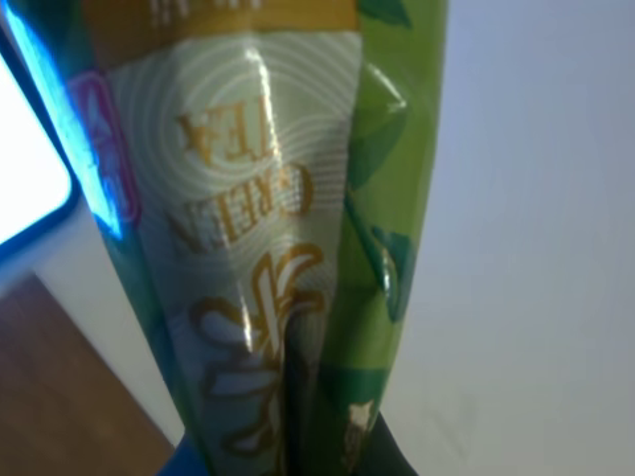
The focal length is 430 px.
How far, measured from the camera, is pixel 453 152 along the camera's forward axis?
7.54 inches

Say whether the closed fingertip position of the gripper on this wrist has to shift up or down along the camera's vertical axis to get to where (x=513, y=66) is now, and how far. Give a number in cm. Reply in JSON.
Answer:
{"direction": "up", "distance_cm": 10.2}

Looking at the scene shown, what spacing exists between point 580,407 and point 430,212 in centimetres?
17.0

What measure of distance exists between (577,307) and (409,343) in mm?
88

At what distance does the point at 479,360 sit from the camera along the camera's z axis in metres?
0.257

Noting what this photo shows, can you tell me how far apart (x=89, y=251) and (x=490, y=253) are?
0.210m

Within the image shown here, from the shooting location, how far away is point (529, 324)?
241 millimetres

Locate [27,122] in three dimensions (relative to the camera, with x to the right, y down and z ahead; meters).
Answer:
(-0.095, -0.038, 0.132)

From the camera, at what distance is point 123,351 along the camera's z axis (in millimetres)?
266

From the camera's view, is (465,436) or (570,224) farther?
(465,436)

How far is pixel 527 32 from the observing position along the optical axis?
0.166m

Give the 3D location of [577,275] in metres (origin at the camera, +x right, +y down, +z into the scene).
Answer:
(0.129, 0.019, 0.223)

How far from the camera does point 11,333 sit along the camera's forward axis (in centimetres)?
20.2

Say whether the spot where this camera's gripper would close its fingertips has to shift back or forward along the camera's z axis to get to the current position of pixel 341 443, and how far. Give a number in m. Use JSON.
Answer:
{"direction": "back", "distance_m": 0.033}

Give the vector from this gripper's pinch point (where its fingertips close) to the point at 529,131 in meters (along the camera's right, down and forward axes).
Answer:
(0.096, -0.079, 0.091)

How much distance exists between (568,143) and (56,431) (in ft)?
0.931

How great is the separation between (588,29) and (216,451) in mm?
189

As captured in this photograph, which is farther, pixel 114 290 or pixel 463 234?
pixel 114 290

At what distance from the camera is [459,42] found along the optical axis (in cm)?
16.8

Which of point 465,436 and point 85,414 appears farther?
point 465,436

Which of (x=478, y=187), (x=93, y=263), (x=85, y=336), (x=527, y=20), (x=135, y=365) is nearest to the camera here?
(x=527, y=20)

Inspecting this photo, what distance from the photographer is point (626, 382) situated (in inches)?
10.22

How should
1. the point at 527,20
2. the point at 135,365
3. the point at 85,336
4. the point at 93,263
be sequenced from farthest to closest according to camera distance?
the point at 135,365
the point at 85,336
the point at 93,263
the point at 527,20

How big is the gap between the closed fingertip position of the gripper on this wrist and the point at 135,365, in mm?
218

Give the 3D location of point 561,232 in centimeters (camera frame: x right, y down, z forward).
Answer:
(11.5, -0.3, 21.1)

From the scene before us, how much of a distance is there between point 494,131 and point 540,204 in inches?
1.72

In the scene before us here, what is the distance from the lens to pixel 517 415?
279 mm
